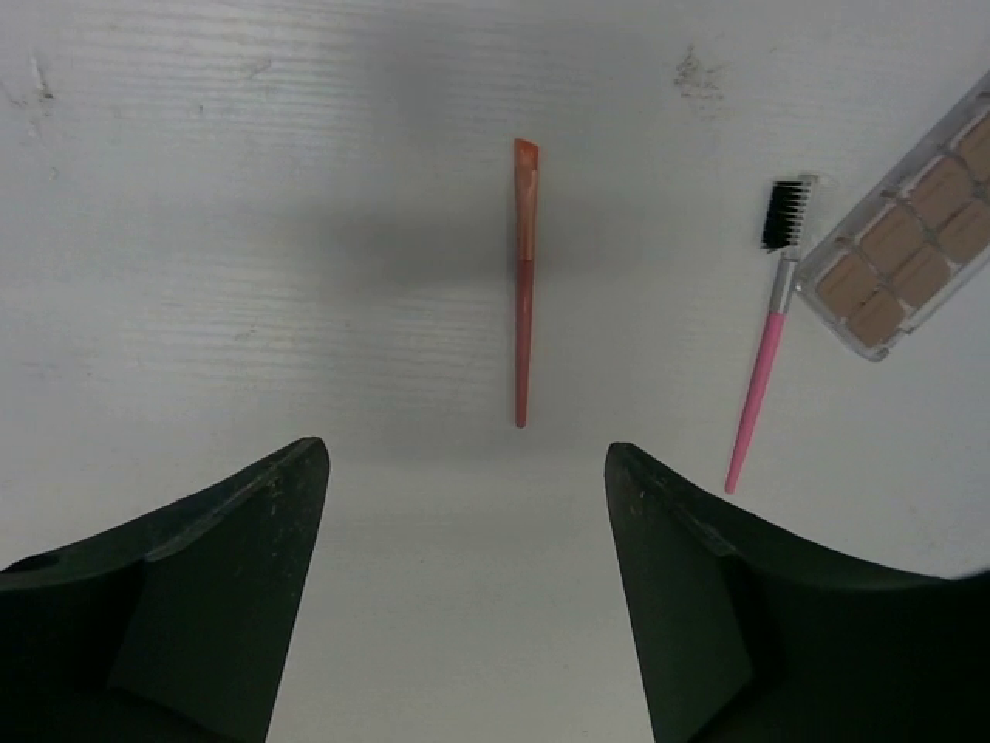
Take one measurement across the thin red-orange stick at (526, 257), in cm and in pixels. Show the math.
Actual span ≈ 10.2 cm
Opposite edges: (526, 141), (526, 423)
Span in pixels = 423 − 141 = 282 px
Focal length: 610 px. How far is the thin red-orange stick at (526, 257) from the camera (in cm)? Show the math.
Depth = focal length × actual span ÷ span in pixels = 610 × 10.2 ÷ 282 = 22.1 cm
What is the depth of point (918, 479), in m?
0.28
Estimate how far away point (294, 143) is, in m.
0.18
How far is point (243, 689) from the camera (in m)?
0.10
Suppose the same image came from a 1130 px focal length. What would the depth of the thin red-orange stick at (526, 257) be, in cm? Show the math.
Depth = focal length × actual span ÷ span in pixels = 1130 × 10.2 ÷ 282 = 40.9 cm
